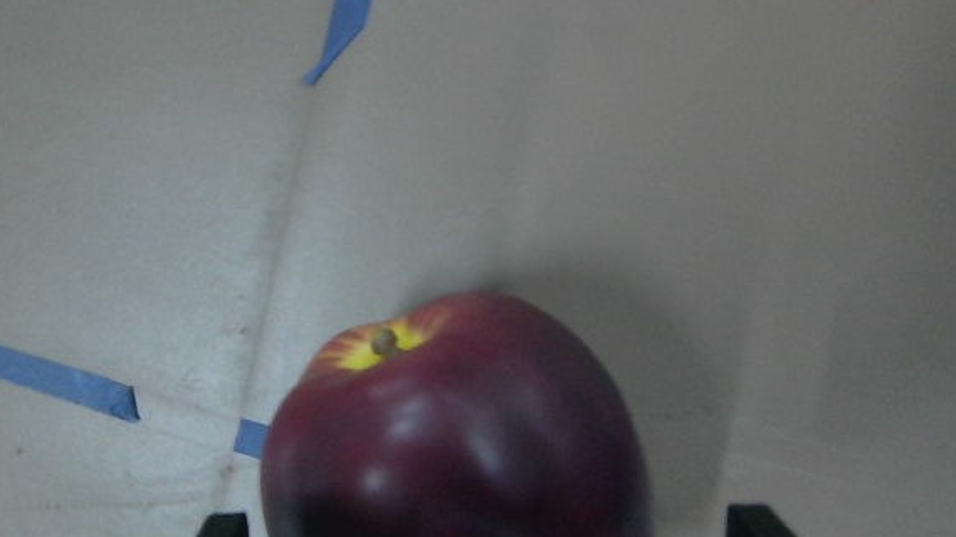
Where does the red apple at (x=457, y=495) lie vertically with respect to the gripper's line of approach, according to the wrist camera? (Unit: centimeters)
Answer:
up: 0.7 cm
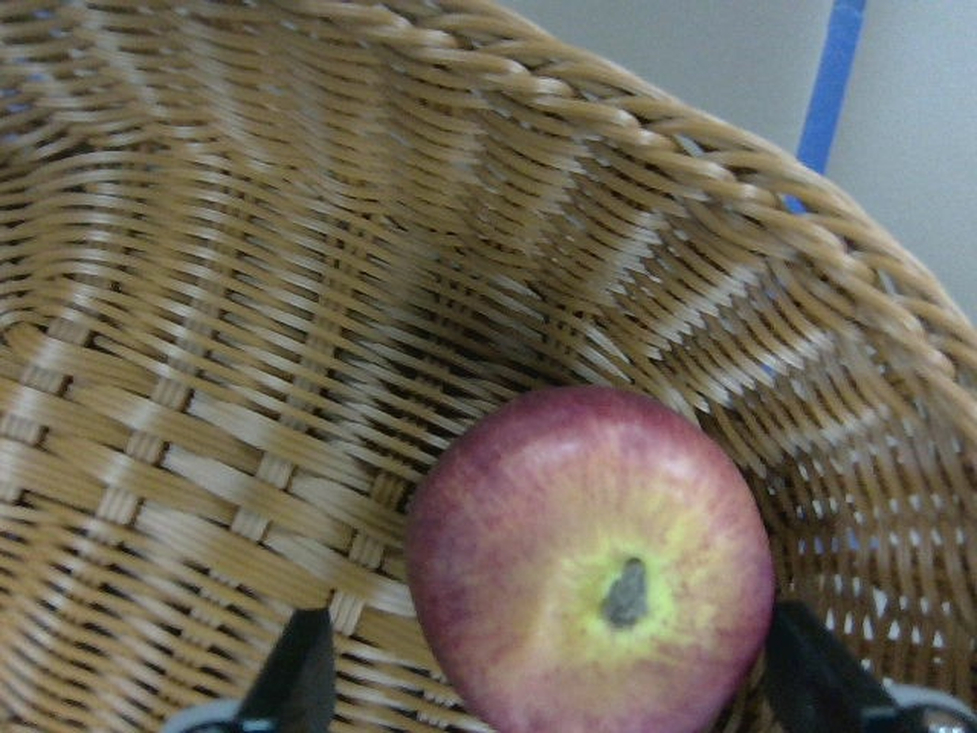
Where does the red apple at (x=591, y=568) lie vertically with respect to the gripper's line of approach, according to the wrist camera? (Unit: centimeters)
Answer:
up: 2.2 cm
